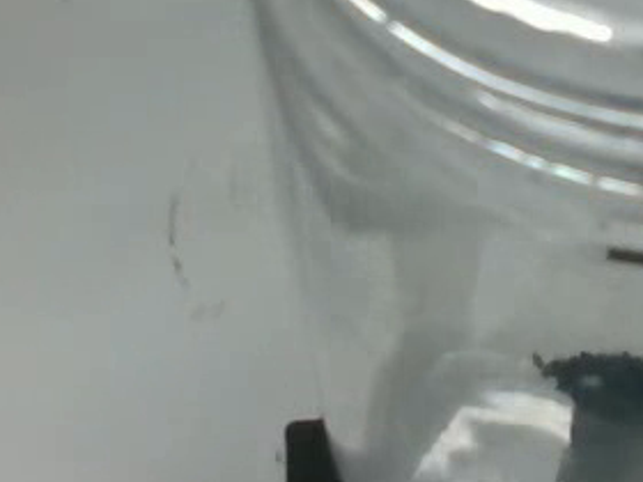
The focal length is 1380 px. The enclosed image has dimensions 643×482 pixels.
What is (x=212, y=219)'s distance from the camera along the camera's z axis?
0.454 metres

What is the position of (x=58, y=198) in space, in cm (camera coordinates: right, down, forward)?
(-9.2, -1.5, 48.5)

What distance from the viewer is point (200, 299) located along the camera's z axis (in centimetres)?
43.6

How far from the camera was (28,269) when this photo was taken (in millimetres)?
470

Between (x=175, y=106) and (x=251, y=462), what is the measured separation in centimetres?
15.0

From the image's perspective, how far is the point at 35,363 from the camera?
445mm

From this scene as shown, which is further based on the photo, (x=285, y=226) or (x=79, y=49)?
(x=79, y=49)

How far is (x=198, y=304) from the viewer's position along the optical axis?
1.431 feet

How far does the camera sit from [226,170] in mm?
464

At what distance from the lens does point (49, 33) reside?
21.22 inches

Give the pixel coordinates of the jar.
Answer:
[637,219]

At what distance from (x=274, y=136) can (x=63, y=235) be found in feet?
0.264

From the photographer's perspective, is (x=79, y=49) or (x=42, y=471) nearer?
(x=42, y=471)

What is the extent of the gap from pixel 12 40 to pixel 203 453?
217mm

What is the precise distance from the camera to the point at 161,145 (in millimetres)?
482

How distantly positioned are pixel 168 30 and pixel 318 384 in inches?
6.95

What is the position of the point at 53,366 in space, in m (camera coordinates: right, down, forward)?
(-0.085, 0.040, 0.442)
